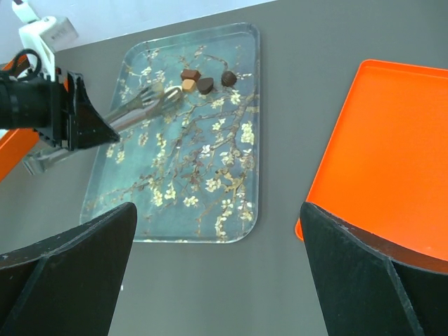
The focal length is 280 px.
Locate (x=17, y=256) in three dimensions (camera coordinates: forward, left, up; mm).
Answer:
(77, 58, -25)

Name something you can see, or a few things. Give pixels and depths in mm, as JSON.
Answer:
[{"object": "orange lid", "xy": [393, 140], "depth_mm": 398}]

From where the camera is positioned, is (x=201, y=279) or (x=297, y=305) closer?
(x=297, y=305)

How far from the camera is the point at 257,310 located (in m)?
0.355

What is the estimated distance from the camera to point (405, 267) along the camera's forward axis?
6.7 cm

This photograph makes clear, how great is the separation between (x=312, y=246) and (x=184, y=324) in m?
0.314

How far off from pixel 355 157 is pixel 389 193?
0.225 feet

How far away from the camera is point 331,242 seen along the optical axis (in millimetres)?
107

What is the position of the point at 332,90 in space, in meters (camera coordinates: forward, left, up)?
(0.460, -0.181, 0.130)

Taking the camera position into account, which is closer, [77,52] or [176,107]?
[176,107]

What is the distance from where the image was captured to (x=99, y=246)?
104mm

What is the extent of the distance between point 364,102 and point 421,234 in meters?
0.210

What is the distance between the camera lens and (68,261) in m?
0.083

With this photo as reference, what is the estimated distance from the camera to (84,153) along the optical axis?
1.817ft

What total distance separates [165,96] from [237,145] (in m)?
0.192

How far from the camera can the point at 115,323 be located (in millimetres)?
397

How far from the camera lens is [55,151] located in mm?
381

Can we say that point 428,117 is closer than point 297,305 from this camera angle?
No
